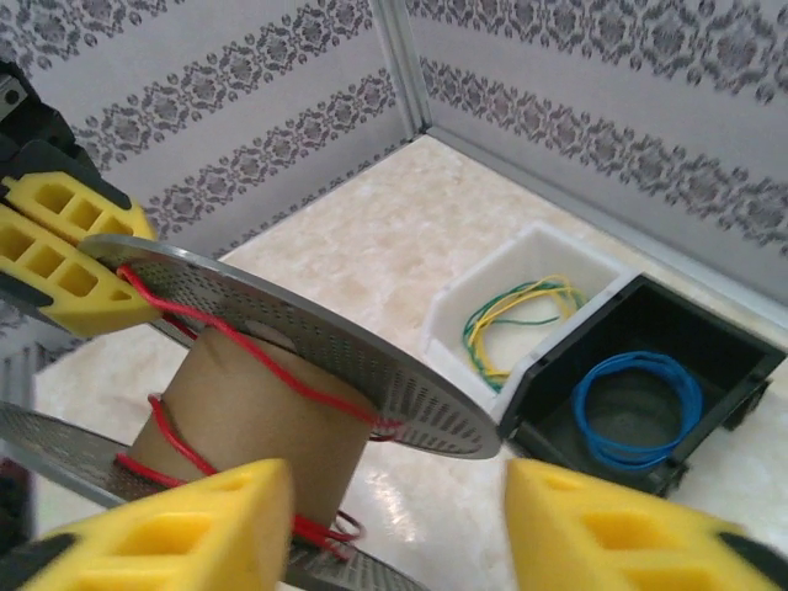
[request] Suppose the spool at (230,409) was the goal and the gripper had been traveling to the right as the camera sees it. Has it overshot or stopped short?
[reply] Overshot
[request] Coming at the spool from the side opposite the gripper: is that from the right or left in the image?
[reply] Left
